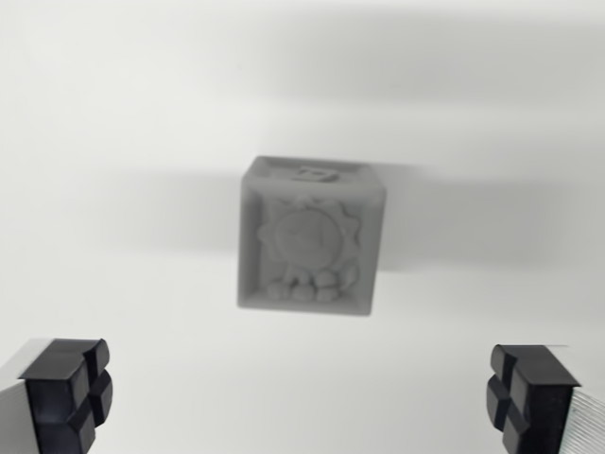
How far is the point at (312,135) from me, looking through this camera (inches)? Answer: 8.8
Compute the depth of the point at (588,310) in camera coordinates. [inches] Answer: 9.8
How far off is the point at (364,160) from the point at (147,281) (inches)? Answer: 4.9
